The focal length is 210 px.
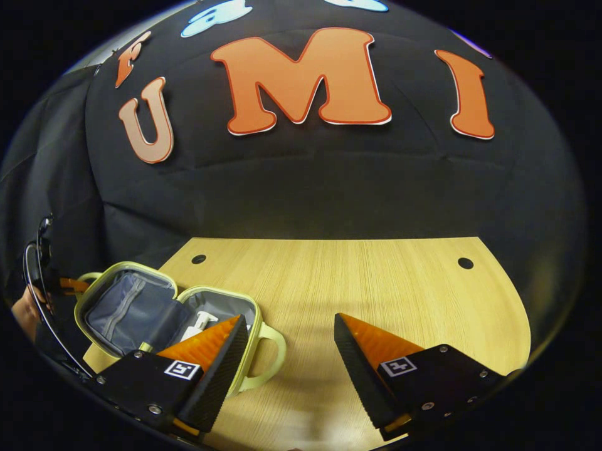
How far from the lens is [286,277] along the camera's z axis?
0.393 m

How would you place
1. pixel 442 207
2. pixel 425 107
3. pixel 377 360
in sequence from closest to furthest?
pixel 377 360 → pixel 425 107 → pixel 442 207

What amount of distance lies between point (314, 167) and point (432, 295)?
36.1 centimetres

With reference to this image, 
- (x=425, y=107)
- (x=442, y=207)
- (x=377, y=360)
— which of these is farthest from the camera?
(x=442, y=207)

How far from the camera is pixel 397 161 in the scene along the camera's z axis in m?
0.359

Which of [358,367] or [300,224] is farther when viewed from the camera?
[300,224]

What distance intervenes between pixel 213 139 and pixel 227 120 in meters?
0.055

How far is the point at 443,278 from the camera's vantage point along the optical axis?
12.52 inches

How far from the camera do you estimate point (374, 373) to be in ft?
0.212

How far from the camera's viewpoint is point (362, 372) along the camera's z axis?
0.072 meters

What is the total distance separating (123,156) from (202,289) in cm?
39.5

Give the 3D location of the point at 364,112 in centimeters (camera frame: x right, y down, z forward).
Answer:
(11.2, -21.9, 28.1)

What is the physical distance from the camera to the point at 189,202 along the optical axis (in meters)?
0.456

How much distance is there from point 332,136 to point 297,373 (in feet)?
1.482

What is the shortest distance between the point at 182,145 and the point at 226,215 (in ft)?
0.761

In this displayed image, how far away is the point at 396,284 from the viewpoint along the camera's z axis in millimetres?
333

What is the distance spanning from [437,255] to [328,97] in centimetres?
42.9

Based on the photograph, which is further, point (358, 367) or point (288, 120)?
point (288, 120)

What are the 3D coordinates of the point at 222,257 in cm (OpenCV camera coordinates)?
(-19.4, 9.1, 46.9)

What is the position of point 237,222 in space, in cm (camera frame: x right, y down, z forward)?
(-16.3, -0.9, 50.2)

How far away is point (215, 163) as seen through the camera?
390 mm

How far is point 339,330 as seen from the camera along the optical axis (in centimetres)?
12.9
